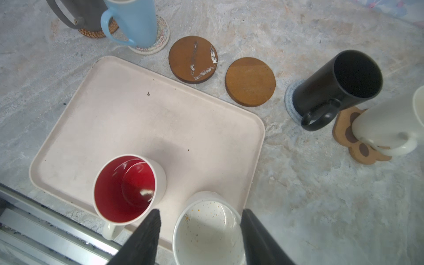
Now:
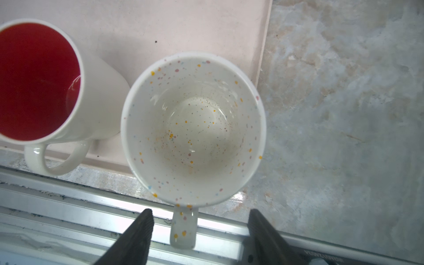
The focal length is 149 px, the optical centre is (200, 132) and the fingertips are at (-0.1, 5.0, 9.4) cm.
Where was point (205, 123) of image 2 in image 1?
[211, 214]
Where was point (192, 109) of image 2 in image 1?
[204, 202]
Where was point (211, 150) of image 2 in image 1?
[212, 234]
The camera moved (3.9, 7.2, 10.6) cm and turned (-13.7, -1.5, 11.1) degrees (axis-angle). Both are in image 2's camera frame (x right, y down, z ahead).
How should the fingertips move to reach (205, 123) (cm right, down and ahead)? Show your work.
In image 1: (211, 214)
Lens distortion: small, but non-square pixels can throw off triangulation
Estimated depth: about 18.0 cm
Right of the camera = (x - centre x) * depth / focal length = (205 - 200) * 18.0 / 149 = 0.6 cm
Down from the camera = (y - centre y) * depth / focal length = (123 - 132) * 18.0 / 149 = -1.1 cm
From the fingertips = (right, down, depth) - fingertips = (0.6, -1.1, 18.0) - (-0.1, 5.0, 9.4) = (0.7, -6.1, 8.6) cm
Between the fingers? no
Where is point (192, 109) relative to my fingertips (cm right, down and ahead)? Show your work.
In image 1: (204, 202)
Lens distortion: small, but non-square pixels can throw off triangulation
Estimated depth: about 18.1 cm
Right of the camera: about -1.0 cm
Down from the camera: about -2.6 cm
From the fingertips = (right, down, depth) - fingertips = (-1.0, -2.6, 18.1) - (-0.1, 5.0, 9.4) = (-0.9, -7.6, 8.7) cm
Between the fingers? no
